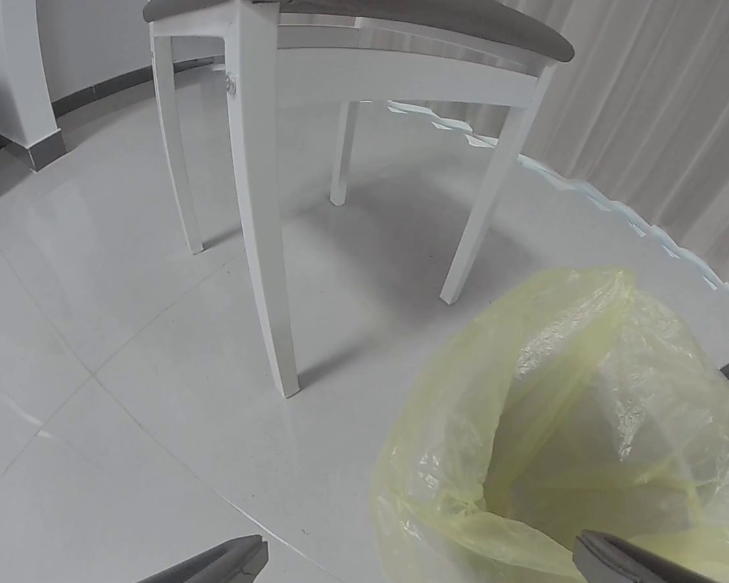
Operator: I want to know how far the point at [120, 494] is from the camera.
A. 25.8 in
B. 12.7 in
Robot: B
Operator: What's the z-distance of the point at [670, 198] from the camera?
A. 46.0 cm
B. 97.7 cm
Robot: B
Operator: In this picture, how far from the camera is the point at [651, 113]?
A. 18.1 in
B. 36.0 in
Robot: B
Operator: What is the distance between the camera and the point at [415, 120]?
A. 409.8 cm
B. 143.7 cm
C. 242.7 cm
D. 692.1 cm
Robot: B
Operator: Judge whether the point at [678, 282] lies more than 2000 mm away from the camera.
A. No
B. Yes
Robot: A
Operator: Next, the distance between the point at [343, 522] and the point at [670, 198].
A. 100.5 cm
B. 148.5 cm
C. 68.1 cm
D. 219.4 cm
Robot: B
